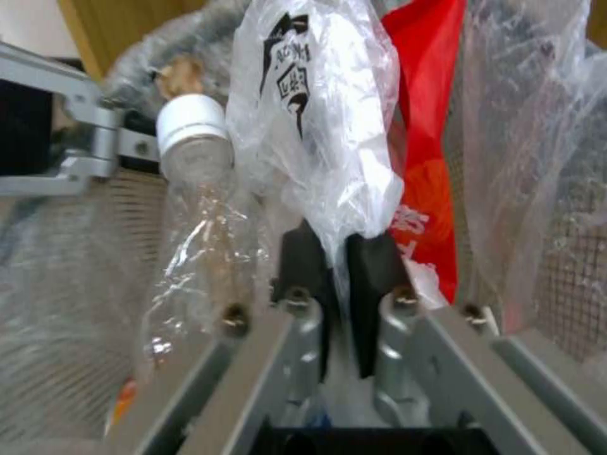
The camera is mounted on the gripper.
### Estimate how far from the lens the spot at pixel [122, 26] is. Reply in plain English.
32.1 cm.

